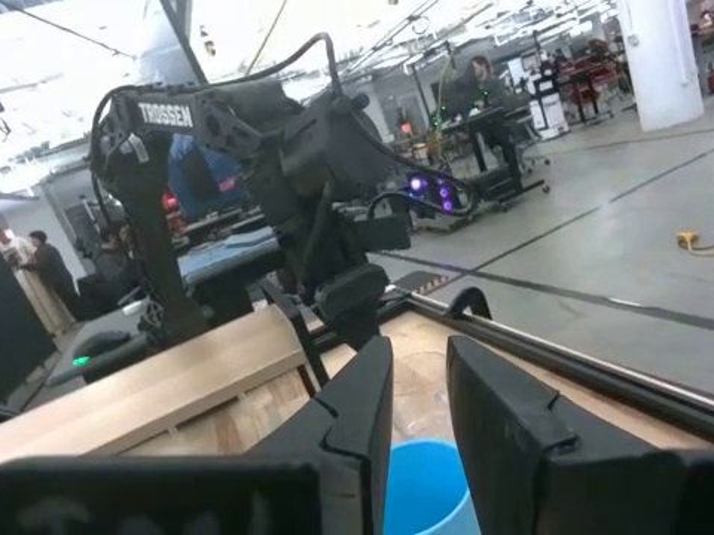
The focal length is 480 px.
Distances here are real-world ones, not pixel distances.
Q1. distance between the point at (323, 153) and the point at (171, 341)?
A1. Approx. 45.6 cm.

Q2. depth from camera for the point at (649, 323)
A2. Approx. 205.7 cm.

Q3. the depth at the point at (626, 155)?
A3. Approx. 481.7 cm.

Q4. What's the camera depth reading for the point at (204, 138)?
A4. Approx. 42.6 cm.

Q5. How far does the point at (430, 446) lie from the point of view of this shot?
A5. Approx. 32.4 cm.

